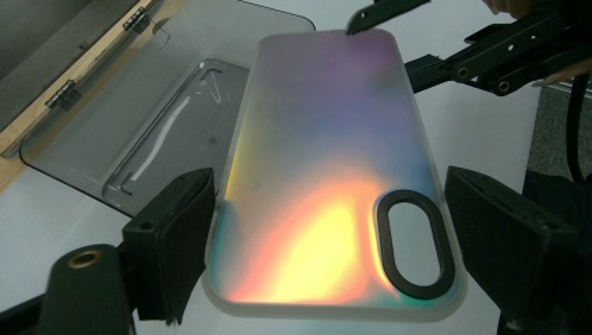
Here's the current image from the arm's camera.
| depth to the case at (331, 161) (meters) | 0.094 |
| grip width for the case at (331, 161) (meters) | 0.063 |
